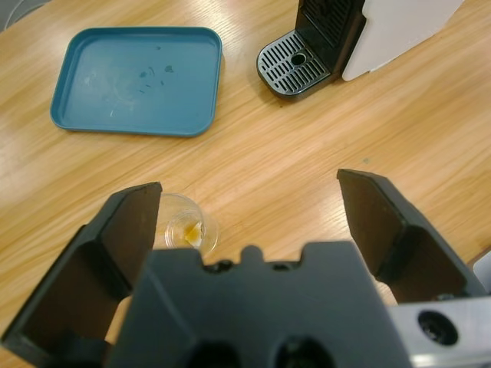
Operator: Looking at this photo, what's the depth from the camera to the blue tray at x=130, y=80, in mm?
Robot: about 334 mm
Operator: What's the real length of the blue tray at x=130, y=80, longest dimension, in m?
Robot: about 0.240 m
